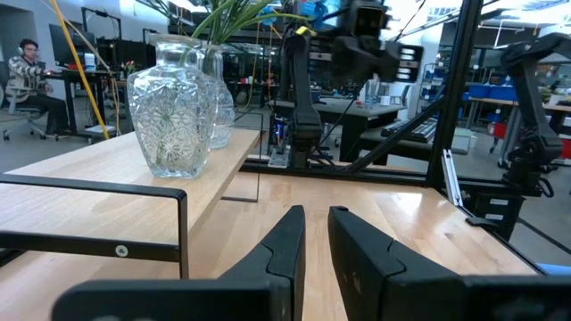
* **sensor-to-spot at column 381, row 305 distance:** 6.1 cm.
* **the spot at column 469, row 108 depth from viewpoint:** 455.3 cm.
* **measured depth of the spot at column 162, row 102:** 24.4 cm.
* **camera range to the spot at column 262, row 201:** 60.3 cm.
